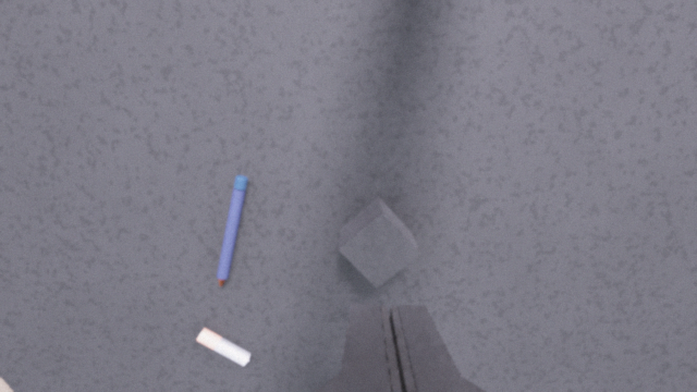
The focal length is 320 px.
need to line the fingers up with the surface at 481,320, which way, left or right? Going by the photo, right.
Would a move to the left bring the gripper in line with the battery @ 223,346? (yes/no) Yes
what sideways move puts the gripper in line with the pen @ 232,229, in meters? Something like 0.10 meters left.
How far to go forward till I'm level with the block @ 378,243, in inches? Around 5 inches to go.
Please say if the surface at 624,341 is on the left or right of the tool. I'd say right.
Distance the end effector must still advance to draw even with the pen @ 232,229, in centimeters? The pen @ 232,229 is 15 centimeters ahead.
